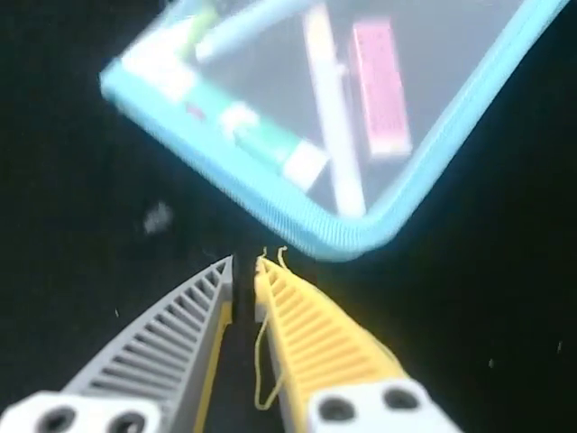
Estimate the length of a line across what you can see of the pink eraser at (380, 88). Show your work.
True size ≈ 1.8 cm
Opposite edges: (360, 92), (402, 84)
Size in the image = √((402 - 360)² + (92 - 84)²) = 43 px
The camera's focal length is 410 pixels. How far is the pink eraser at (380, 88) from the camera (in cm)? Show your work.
Depth = focal length × true size / size in the image = 410 × 1.8 / 43 = 17.2 cm
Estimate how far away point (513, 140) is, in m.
0.181
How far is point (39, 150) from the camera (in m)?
0.177
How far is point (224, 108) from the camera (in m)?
0.167
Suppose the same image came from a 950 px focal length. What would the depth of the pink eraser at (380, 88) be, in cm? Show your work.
Depth = focal length × true size / size in the image = 950 × 1.8 / 43 = 39.8 cm
